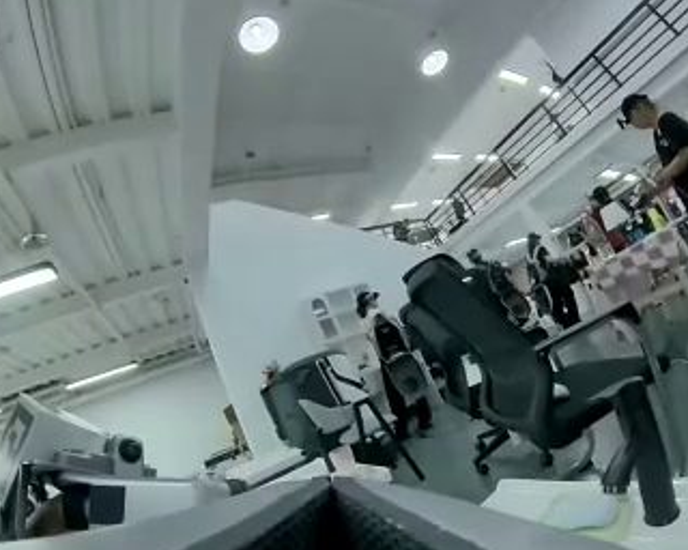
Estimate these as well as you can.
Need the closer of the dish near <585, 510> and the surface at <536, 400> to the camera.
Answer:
the dish near <585, 510>
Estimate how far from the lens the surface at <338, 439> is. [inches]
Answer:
79.0 in
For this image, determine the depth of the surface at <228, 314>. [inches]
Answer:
122.5 in
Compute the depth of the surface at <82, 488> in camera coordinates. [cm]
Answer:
12.5 cm
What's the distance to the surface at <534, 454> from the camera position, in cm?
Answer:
147.6 cm
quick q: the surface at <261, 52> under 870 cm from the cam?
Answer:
yep
